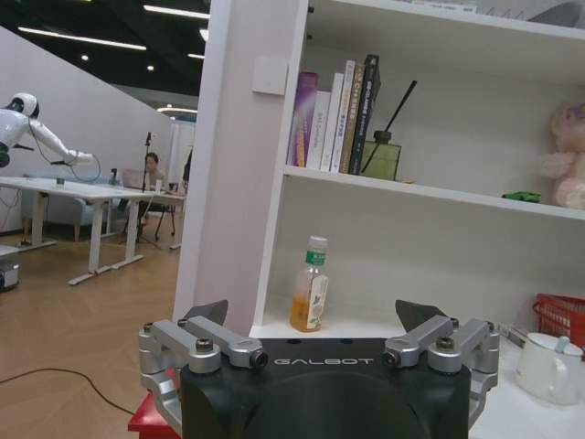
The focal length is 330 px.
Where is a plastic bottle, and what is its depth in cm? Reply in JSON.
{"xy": [312, 283], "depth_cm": 65.7}
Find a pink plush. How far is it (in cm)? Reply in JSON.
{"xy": [563, 166], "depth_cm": 74.3}
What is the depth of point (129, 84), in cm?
502.9
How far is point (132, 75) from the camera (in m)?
4.986
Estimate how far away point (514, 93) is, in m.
0.816
